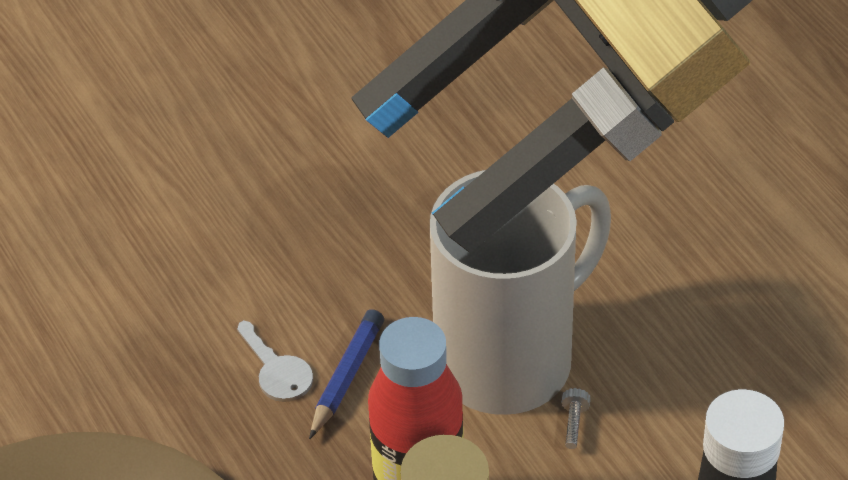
(1) How far would I have to move to get from the bottle seen at (411, 394) to the mug seen at (515, 311) in a straight line in cm? Leave out the unit.
Solution: 10
(2) Quick one: depth of the mug seen at (515, 311) in cm? Leave out the unit.
Solution: 115
(3) For this image, is the camera closer to the bottle seen at (411, 394) or not, when compared with the spot at (601, 109)? Return a boolean.
Solution: false
(4) The key seen at (278, 369) is how far from the pencil seen at (347, 369) in cm? Leave out the unit.
Solution: 4
(5) Judging from the image, how far is the spot at (432, 175) from the spot at (117, 184) in cm? Leave out the unit.
Solution: 17
(6) Distance of the pencil seen at (347, 369) from the lens in cm? Leave out the unit.
Solution: 122
(7) Guess how far the key seen at (278, 369) is from the lens. (Unit: cm) Leave out the unit.
Solution: 123
(8) What's farther from the viewpoint: the spot at (499, 369) or the spot at (323, 66)?
Solution: spot at (323, 66)
